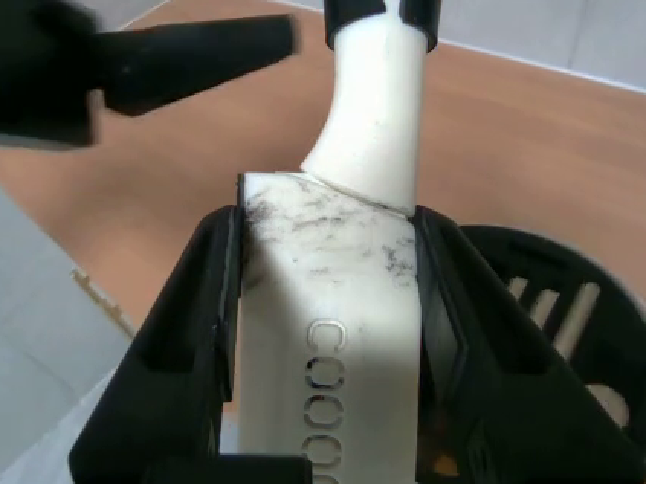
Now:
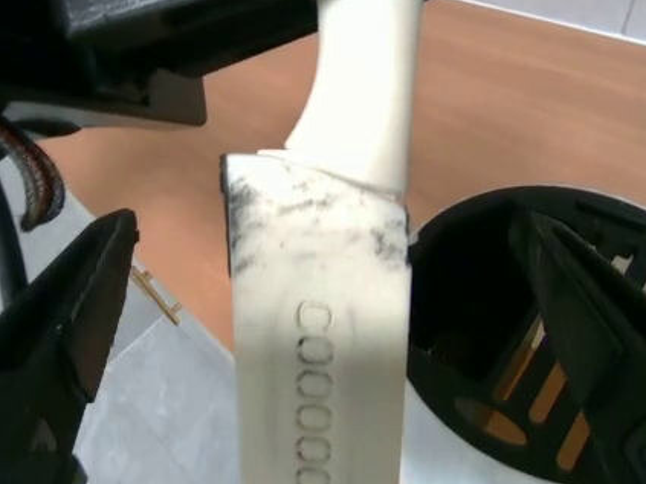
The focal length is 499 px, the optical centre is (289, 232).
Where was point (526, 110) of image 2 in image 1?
[481, 141]
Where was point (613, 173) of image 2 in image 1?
[562, 201]
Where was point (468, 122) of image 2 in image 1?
[426, 154]
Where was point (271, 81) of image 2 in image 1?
[237, 114]
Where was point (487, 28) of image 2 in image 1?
[444, 62]
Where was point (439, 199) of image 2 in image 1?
hidden
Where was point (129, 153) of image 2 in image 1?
[96, 186]
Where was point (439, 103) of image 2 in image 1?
hidden
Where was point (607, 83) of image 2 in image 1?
[555, 115]
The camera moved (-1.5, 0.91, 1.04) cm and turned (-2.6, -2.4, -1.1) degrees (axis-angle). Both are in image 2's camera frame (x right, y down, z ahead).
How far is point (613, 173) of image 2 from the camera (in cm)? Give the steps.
Same point in image 1: (562, 201)
Lens distortion: small
Corrected for the turn = (562, 201) rotated by (2.6, 2.4, 1.1) degrees = (592, 183)
Shift in x = 592 - 613 = -21 px
Pixels from centre = 592 - 289 = 303 px
Depth = (focal length * move right - pixels from centre * move ahead) / shift = (499 * (-1.5) - 303 * 1.04) / (-21) = (-748.5 - 315.12) / (-21) = -1063.62 / (-21) = 50.6 cm
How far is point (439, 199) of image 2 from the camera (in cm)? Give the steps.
Same point in image 1: hidden, so can't triangulate
Depth by eye: about 52.4 cm
